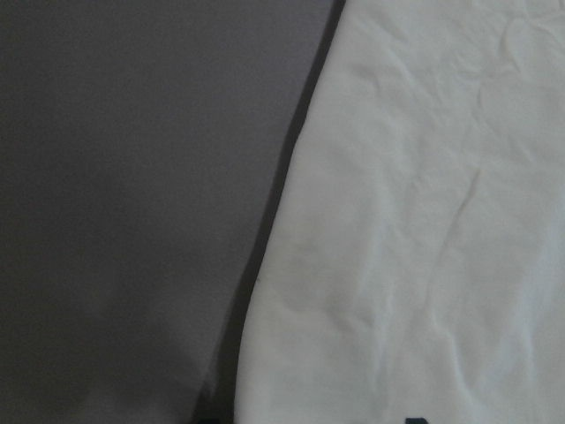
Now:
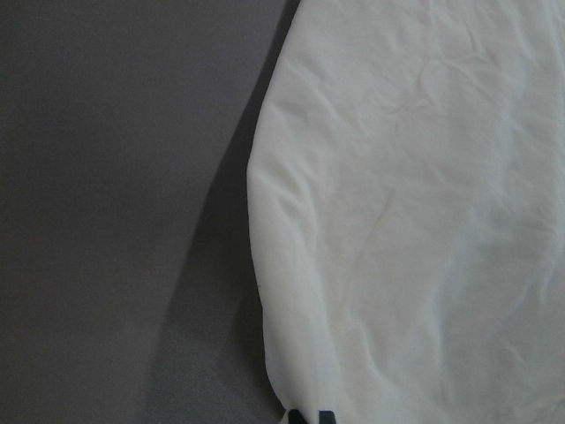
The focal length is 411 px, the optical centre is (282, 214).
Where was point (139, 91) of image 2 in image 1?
[181, 47]
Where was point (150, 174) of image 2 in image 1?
[195, 150]
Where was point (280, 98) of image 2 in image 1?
[346, 59]
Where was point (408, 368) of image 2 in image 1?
[499, 386]
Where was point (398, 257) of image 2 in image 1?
[485, 252]
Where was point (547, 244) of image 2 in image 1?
out of view
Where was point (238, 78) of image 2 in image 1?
[297, 34]
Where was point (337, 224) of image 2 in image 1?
[416, 212]
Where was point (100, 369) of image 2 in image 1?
[137, 395]
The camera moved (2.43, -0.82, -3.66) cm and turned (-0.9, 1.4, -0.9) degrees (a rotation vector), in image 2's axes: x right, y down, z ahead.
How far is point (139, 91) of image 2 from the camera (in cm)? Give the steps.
Same point in image 1: (181, 47)
Lens distortion: small
With the camera's turn undone = (181, 47) rotated by (0.9, -1.4, 0.9) degrees = (172, 37)
Disparity in y = 37 - 91 = -54 px
Pixels from centre = 37 - 214 = -177 px
Depth = (focal length * move down - pixels from centre * move ahead) / disparity = (411 * (-0.82) - (-177) * (-3.66)) / (-54) = (-337.02 - 647.82) / (-54) = -984.84 / (-54) = 18.2 cm
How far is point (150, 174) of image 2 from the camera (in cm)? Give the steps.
Same point in image 1: (195, 150)
Lens distortion: small
With the camera's turn undone = (195, 150) rotated by (0.9, -1.4, 0.9) degrees = (185, 142)
Disparity in x = 185 - 150 = 35 px
Pixels from centre = 185 - 282 = -97 px
Depth = (focal length * move right - pixels from centre * move ahead) / disparity = (411 * 2.43 - (-97) * (-3.66)) / 35 = (998.73 - 355.02) / 35 = 643.71 / 35 = 18.4 cm
